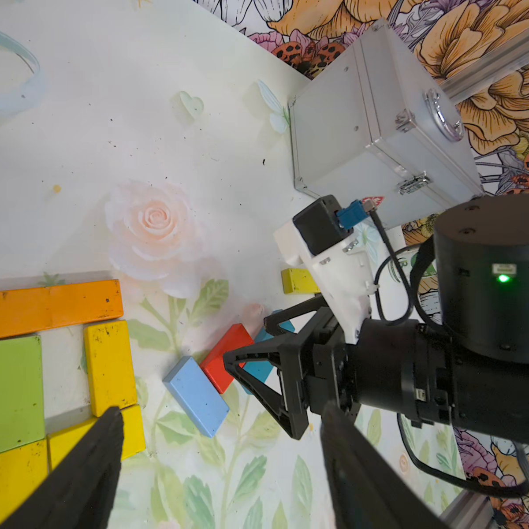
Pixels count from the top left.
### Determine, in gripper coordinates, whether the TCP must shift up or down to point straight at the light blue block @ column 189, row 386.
Down

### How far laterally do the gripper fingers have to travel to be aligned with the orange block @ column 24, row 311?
Left: 0.135 metres

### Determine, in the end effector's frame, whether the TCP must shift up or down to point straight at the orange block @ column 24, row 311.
Down

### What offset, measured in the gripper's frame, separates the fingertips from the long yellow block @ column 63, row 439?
Left: 0.105 metres, down: 0.098 metres, forward: 0.059 metres

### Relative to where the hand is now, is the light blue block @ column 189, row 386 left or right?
Left

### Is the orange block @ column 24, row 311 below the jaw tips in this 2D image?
No

